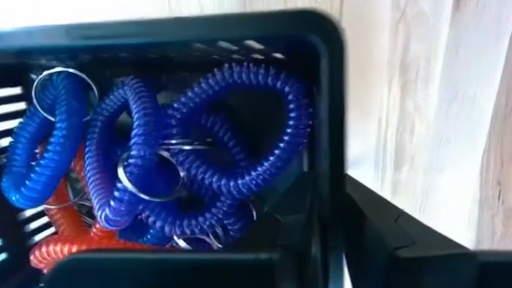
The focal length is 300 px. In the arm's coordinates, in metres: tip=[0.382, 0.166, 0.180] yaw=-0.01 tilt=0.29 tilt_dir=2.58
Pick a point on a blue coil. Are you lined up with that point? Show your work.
Blue coil: at (33, 175)
Where the gripper would land: (353, 125)
Offset right in the picture ≈ -0.107 m
Offset up in the picture ≈ 0.006 m, after correcting for the viewing angle (in raw pixels, the point is below the landing spot)
Picture right, in the arm's axes = (cos(yaw), sin(yaw)) = (cos(-0.01), sin(-0.01)) = (1.000, -0.010)
Picture up, in the arm's axes = (-sin(yaw), cos(yaw)) = (0.010, 1.000)
Move = offset right × picture right + offset up × picture up = -0.107 × (1.000, -0.010) + 0.006 × (0.010, 1.000) = (-0.107, 0.007) m
Target = tip + move = (0.382, 0.166) + (-0.107, 0.007) = (0.275, 0.173) m
Distance to move = √((-0.107)² + 0.007²) = 0.107 m
Lined up (within 0.02 m)? 0.107 ≥ 0.02, so no
